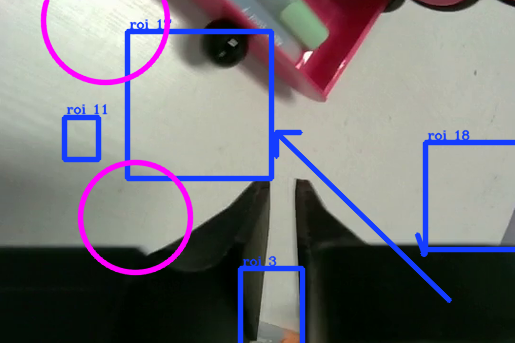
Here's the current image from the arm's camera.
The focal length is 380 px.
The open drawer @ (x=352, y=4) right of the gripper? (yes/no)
Yes.
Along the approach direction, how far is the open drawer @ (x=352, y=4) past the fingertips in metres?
0.194 m.
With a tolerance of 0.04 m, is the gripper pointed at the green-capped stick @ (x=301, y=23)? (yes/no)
Yes.
